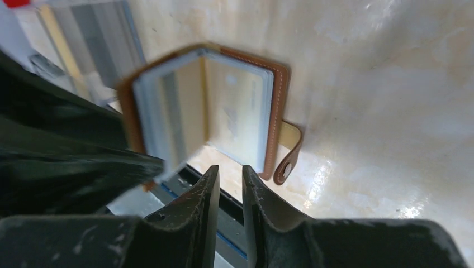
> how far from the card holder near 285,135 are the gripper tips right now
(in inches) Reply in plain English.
roughly 2.2 inches
